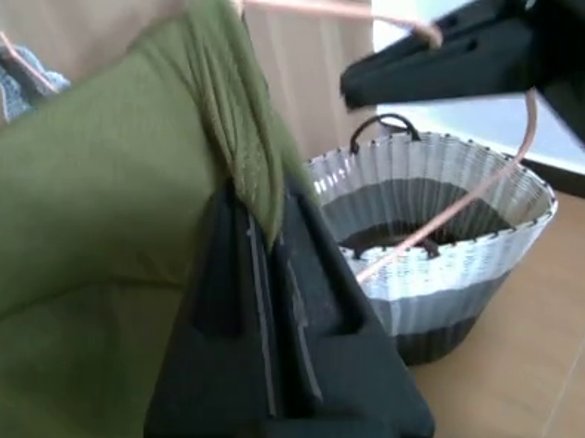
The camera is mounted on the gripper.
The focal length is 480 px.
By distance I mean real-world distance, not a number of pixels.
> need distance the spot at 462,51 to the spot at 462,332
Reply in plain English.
About 1.01 m apart.
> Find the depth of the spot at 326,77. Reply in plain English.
Looks like 1.35 m.
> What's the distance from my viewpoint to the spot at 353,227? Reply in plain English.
I'd say 1.22 m.
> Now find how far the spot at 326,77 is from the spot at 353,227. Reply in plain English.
0.43 m or so.
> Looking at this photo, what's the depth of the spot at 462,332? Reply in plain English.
1.14 m or so.
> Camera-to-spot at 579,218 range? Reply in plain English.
Close to 1.41 m.
